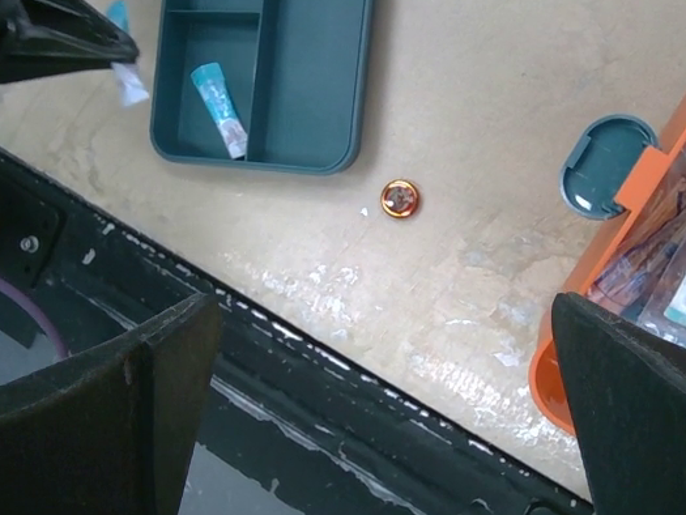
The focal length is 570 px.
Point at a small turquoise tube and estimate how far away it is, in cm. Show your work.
Position in the image: (208, 79)
Edges: (204, 66), (239, 158)
Apparent span = sqrt((239 - 204)^2 + (158 - 66)^2) = 98 px
True span ≈ 7.6 cm
Depth = focal length * true span / apparent span = 570 * 7.6 / 98 = 44.2 cm
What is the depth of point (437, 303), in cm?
38.5
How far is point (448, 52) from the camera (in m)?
0.38
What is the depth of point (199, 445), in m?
0.42
